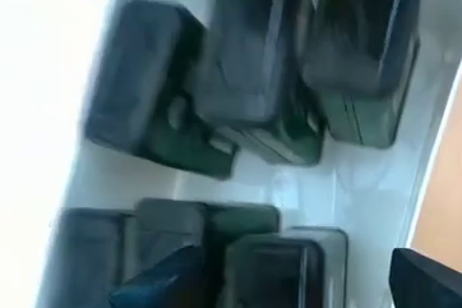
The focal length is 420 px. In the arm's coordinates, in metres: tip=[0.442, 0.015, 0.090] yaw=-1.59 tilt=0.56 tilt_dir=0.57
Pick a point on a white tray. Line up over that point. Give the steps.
White tray: at (1, 44)
Going straight down, the gripper lands at: (314, 264)
Error right in the picture ≈ -0.230 m
Error up in the picture ≈ 0.144 m
Picture right, in the arm's axes = (cos(yaw), sin(yaw)) = (cos(-1.59), sin(-1.59)) = (-0.019, -1.000)
Picture up, in the arm's axes = (-sin(yaw), cos(yaw)) = (1.000, -0.019)
Move = error right * picture right + error up * picture up = -0.230 * (-0.019, -1.000) + 0.144 * (1.000, -0.019) = (0.148, 0.227) m
Goal = tip + move = (0.442, 0.015) + (0.148, 0.227) = (0.590, 0.242) m
Length of the move = sqrt(0.148^2 + 0.227^2) = 0.271 m
Lined up before the move (within 0.02 m)? 0.271 >= 0.02, so no
